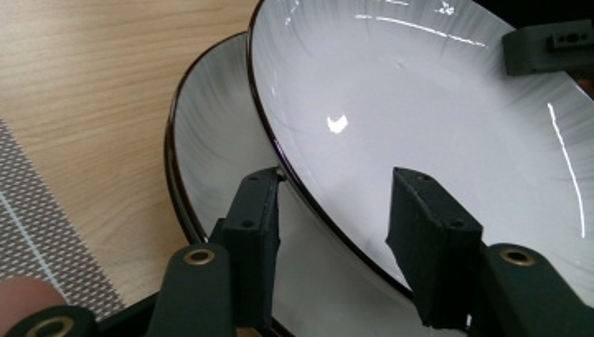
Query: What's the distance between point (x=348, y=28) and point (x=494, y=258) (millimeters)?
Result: 154 millimeters.
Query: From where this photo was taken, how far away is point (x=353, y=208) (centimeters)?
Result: 14.0 centimeters.
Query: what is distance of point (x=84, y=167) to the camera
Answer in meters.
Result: 0.139 meters.
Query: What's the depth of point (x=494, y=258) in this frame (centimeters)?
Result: 6.6 centimeters.
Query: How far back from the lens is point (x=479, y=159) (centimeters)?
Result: 18.3 centimeters.
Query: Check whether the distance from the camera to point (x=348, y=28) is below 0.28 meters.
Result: Yes.
